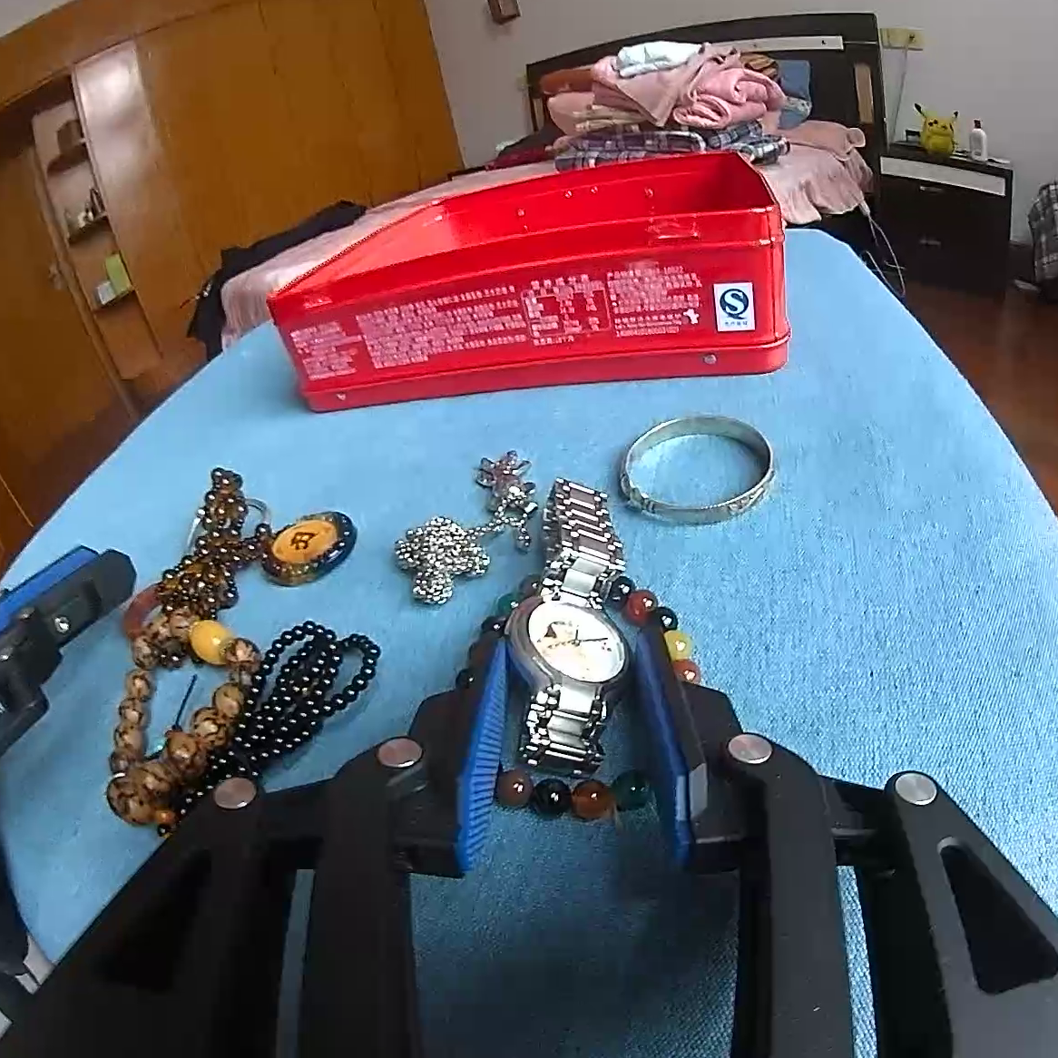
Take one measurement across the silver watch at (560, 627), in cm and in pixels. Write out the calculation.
Physical size ≈ 2.4 cm
Edge pixels: (505, 631), (614, 624)
Size in the image = √((614 - 505)² + (631 - 624)²) = 109 px
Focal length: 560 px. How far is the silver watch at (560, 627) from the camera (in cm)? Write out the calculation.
Depth = focal length · physical size / size in the image = 560 · 2.4 / 109 = 12.3 cm
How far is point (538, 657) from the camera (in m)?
0.11
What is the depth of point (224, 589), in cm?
16.2
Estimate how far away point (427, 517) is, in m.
0.18
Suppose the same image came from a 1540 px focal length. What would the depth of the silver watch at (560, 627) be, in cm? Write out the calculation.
Depth = focal length · physical size / size in the image = 1540 · 2.4 / 109 = 33.9 cm
